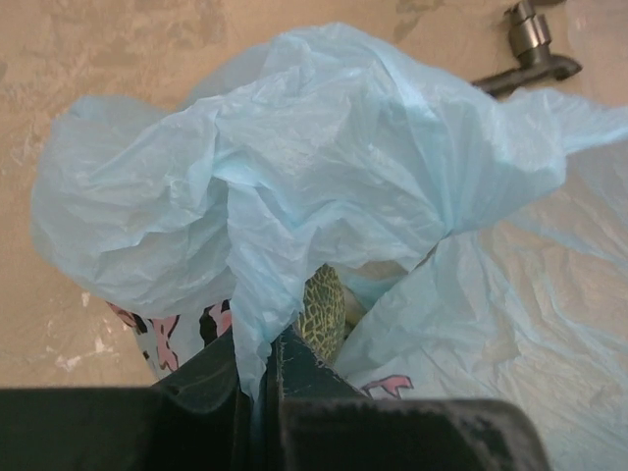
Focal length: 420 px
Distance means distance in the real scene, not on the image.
distance from the spot at pixel column 571, row 424 to the spot at pixel column 135, row 26 is roughly forty-six centimetres
The scene depth at the spot at pixel column 47, row 336 is thirty centimetres.
Out of the spot at pixel column 135, row 26 and the spot at pixel column 176, row 376, the one further from the camera is the spot at pixel column 135, row 26.
Checking the spot at pixel column 294, row 365 against the spot at pixel column 571, row 424, the farther from the camera turns out to be the spot at pixel column 571, row 424.
The estimated depth of the spot at pixel column 488, row 435 from the camera is three centimetres.
The distance from the camera to the spot at pixel column 589, row 440 is thirty-two centimetres.
